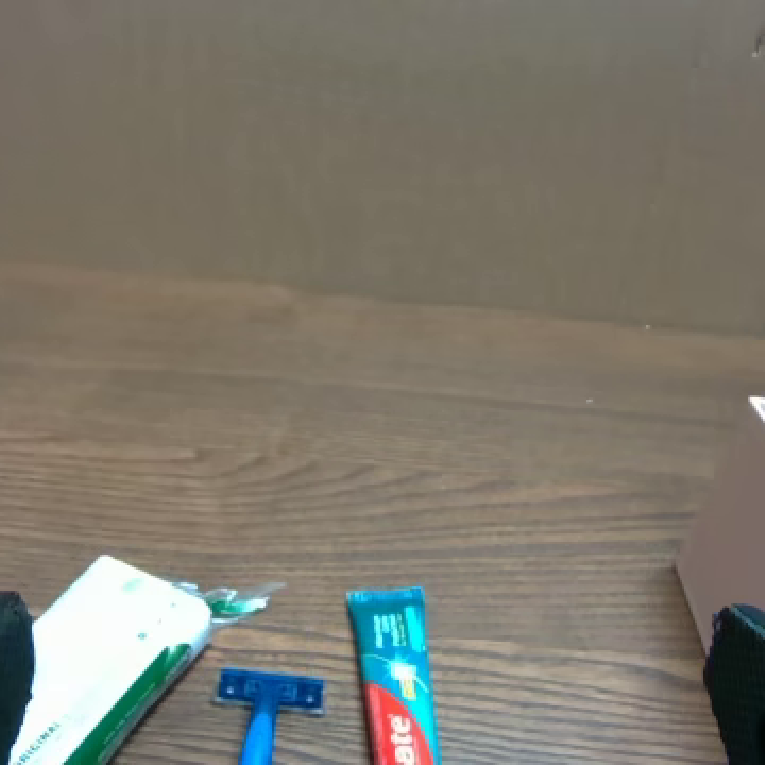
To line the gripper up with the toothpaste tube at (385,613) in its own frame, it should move 4 mm to the right and 148 mm down.
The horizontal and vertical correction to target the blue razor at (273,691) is 39 mm to the left and 146 mm down.
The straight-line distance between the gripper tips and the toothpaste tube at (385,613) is 214 mm.
